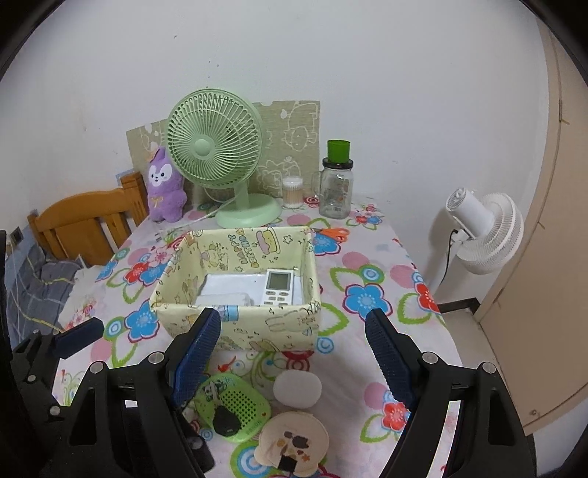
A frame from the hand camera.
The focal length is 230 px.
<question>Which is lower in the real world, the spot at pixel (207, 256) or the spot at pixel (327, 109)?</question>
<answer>It's the spot at pixel (207, 256).</answer>
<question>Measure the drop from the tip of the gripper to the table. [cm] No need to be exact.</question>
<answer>The tips are 17 cm up.</answer>
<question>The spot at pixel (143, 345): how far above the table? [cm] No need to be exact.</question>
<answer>Its height is 0 cm.</answer>
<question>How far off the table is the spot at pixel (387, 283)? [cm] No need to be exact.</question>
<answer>It's 0 cm up.</answer>
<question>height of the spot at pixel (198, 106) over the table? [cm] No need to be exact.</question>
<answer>It's 29 cm up.</answer>
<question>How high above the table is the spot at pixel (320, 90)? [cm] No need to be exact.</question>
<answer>Its height is 31 cm.</answer>
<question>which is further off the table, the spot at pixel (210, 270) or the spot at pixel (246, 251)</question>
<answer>It's the spot at pixel (246, 251).</answer>
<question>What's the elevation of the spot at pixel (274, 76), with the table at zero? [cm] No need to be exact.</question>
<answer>Its height is 35 cm.</answer>
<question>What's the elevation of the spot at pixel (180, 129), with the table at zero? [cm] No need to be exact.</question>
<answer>It's 25 cm up.</answer>
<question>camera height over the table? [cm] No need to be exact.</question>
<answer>The camera is at 27 cm.</answer>
